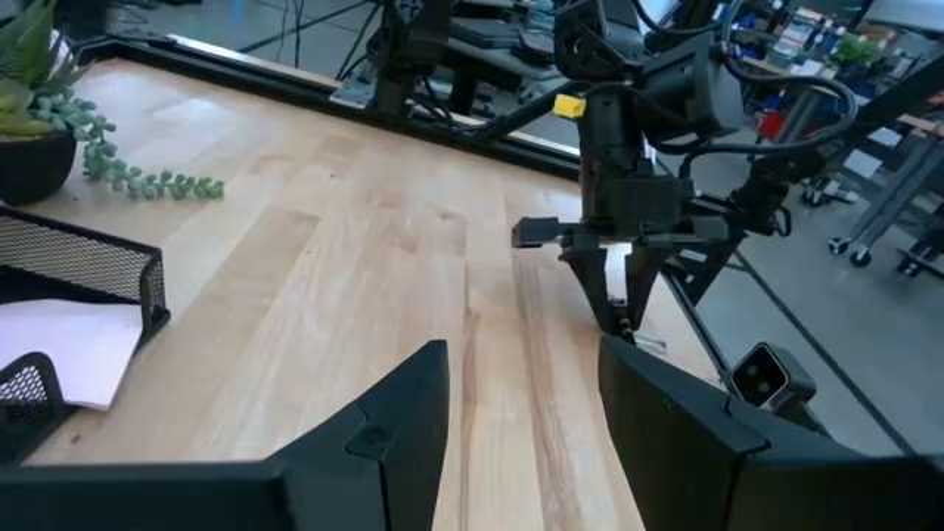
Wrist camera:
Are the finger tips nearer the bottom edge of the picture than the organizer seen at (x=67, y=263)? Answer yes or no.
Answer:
Yes.
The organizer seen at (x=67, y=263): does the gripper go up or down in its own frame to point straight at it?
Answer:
Go down.
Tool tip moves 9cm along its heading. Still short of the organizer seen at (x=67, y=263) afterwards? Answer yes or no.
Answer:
Yes.
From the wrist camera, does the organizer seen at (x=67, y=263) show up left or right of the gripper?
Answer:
It's left for the organizer seen at (x=67, y=263).
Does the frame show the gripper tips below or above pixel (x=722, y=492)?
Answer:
In the frame, the gripper tips are above pixel (x=722, y=492).
